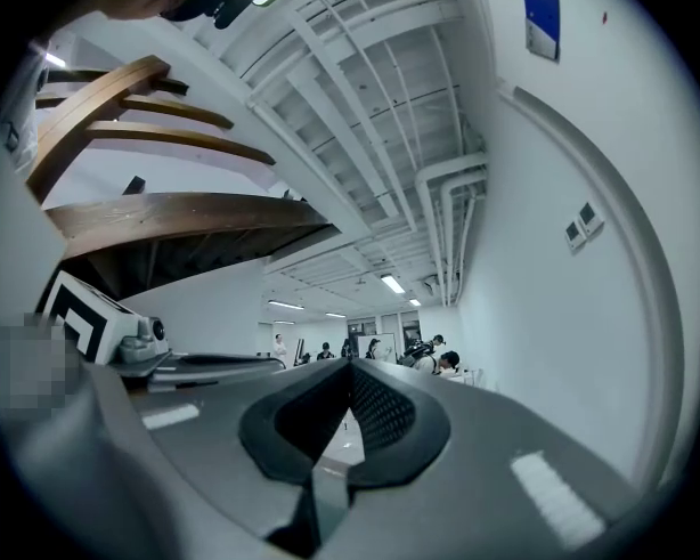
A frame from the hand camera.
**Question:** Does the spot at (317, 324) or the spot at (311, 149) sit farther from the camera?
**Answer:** The spot at (317, 324).

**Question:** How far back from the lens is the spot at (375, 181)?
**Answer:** ~1.08 m.

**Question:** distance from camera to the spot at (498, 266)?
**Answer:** ~1.16 m.

